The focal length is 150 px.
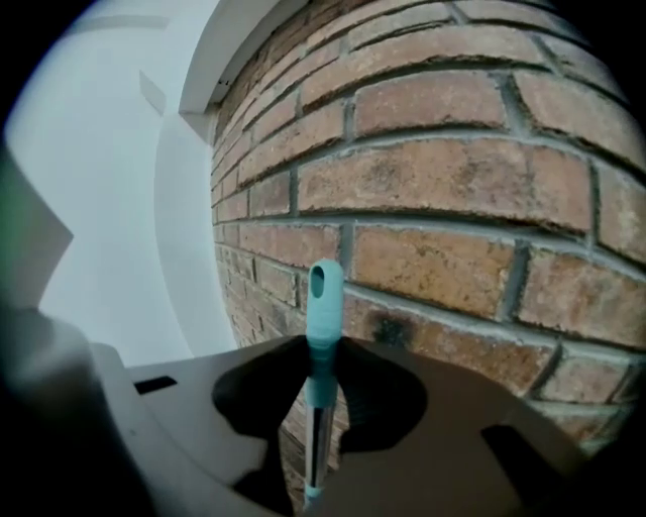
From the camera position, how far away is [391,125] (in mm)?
80

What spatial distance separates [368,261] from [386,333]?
6.0 cm

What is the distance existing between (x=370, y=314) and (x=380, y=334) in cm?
1.9

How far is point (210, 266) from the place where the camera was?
0.476 metres

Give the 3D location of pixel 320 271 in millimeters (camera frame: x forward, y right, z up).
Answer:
(98, -2, -8)

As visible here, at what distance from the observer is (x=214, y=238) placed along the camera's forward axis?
0.446 meters

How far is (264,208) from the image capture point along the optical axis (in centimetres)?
19.7

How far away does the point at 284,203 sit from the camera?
0.167 m

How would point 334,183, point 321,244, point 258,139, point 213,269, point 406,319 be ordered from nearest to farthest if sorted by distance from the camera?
point 406,319, point 334,183, point 321,244, point 258,139, point 213,269

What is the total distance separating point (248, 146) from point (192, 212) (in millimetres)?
363

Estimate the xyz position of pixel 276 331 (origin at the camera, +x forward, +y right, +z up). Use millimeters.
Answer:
(239, -81, -123)

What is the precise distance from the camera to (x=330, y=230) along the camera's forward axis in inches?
5.15

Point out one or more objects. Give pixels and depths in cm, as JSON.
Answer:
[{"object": "mop", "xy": [324, 294], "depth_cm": 9.3}, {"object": "brick wall", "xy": [455, 182], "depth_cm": 6.6}]

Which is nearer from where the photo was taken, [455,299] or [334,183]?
[455,299]

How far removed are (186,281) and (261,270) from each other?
430 mm

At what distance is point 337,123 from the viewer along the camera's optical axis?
106mm

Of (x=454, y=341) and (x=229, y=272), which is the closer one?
(x=454, y=341)

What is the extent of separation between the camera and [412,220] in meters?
0.087
